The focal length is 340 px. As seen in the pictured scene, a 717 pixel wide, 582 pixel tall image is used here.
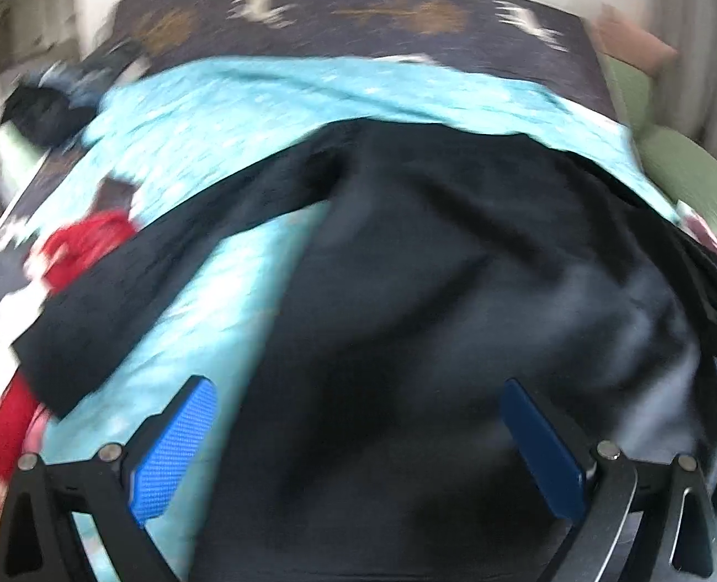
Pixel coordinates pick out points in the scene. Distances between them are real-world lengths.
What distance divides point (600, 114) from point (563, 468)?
1.234m

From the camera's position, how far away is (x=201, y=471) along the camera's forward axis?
0.181m

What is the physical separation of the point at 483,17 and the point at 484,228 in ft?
3.643

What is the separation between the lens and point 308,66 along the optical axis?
30.38 inches

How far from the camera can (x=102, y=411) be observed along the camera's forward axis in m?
0.196

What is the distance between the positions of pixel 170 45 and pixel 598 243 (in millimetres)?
1356

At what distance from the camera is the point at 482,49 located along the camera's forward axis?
2.765 ft

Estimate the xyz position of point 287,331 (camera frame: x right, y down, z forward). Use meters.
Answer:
(-0.047, 0.027, 0.223)

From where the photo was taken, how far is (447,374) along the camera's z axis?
0.196 meters

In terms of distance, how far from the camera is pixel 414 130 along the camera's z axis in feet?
1.560

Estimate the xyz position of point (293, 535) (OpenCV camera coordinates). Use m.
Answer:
(-0.032, 0.123, 0.137)

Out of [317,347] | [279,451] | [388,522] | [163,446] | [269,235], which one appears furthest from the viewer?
[269,235]

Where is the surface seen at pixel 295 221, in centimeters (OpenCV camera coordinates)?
(-6.1, -6.7, 32.1)

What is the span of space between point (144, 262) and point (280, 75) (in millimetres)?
725

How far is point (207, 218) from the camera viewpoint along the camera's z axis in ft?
1.005

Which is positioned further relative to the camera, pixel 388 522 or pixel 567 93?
pixel 567 93

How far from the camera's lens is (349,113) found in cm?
71.5

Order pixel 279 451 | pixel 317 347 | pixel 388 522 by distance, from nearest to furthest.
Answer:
pixel 388 522 < pixel 279 451 < pixel 317 347

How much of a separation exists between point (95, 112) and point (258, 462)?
44.08 inches

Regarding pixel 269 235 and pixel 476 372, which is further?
pixel 269 235

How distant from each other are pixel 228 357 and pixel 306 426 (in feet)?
0.289

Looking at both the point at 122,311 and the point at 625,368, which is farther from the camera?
the point at 122,311

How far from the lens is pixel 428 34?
33.40 inches
